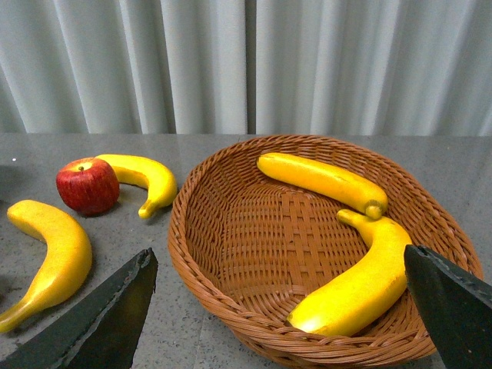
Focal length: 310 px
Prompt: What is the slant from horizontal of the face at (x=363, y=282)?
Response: 2 deg

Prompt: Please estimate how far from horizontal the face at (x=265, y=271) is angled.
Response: 1 deg

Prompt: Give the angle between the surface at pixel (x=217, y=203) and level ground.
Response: 55 deg

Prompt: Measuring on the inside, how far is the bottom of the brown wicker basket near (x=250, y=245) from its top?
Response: 56 mm

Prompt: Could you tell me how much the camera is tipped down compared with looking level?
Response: 29 deg

